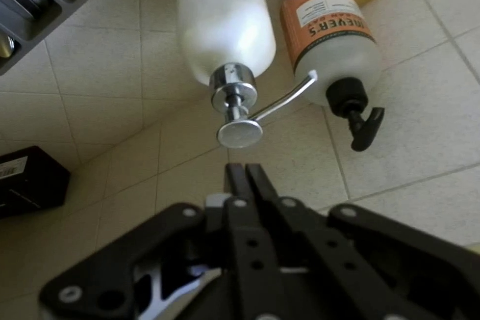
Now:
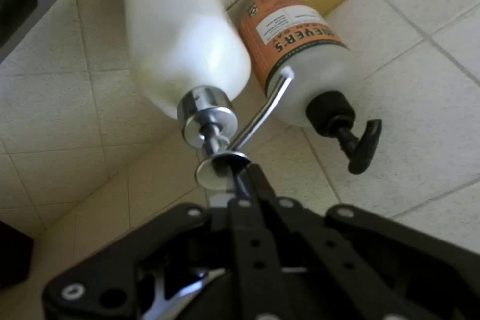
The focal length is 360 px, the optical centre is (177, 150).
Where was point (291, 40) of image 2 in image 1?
[324, 27]
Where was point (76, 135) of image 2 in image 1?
[120, 86]
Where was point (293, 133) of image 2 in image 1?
[314, 110]
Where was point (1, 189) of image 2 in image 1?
[50, 125]
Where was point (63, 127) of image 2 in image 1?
[110, 77]
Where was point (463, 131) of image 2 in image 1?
[459, 128]
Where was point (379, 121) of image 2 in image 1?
[382, 109]
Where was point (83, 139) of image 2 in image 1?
[126, 90]
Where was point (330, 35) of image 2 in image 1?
[360, 27]
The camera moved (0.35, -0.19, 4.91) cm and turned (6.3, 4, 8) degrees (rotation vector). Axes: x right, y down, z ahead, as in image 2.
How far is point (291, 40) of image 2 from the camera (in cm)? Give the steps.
In image 1: (324, 27)
Lens distortion: small
With the camera's turn undone = (324, 27) rotated by (-6.3, -4, -8) degrees = (277, 56)
Shift in y = 56 - 40 = 16 px
Pixels from centre = 56 - 150 = -94 px
Depth = (focal length · move down - pixels from centre · move ahead) / shift = (360 · (-0.19) - (-94) · 4.91) / 16 = (-68.4 - (-461.54)) / 16 = 393.14 / 16 = 24.6 cm
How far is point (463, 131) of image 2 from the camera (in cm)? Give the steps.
In image 1: (459, 128)
Lens distortion: small
With the camera's turn undone = (459, 128) rotated by (-6.3, -4, -8) degrees = (416, 132)
Shift in x = 416 - 463 = -47 px
Pixels from centre = 416 - 177 = 239 px
Depth = (focal length · move right - pixels from centre · move ahead) / shift = (360 · 0.35 - 239 · 4.91) / (-47) = (126 - 1173.49) / (-47) = -1047.49 / (-47) = 22.3 cm
